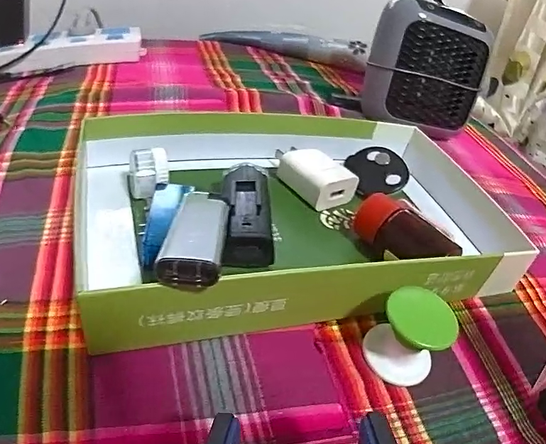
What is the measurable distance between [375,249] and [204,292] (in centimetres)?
10.8

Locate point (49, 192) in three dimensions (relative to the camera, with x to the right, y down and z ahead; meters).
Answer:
(-0.131, -0.023, 0.235)

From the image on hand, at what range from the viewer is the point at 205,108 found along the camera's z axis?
357mm

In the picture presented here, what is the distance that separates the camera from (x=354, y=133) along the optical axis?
0.310 meters

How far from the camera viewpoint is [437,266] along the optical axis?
192 millimetres

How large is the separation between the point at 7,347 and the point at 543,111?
1064 mm

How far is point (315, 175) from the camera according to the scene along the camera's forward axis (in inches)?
10.05

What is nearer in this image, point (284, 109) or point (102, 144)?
point (102, 144)

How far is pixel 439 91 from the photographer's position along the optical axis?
375 mm

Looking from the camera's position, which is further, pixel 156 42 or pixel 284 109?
pixel 156 42

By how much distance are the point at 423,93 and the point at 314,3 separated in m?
0.409

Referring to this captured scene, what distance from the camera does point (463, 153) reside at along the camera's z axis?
0.411 m

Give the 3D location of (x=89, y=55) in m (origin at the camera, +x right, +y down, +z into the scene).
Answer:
(-0.193, -0.186, 0.418)

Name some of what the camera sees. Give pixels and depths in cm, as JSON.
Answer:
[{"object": "power strip", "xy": [35, 53], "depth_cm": 39.4}, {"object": "grey heater", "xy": [429, 74], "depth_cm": 36.5}, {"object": "green-and-white disc", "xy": [415, 330], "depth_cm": 16.1}, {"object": "open green box", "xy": [263, 312], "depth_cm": 17.3}]

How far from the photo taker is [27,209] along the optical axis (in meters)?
0.220

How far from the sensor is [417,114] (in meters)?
0.384

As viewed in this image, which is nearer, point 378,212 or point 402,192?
point 378,212

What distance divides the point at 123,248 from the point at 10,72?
0.332 metres
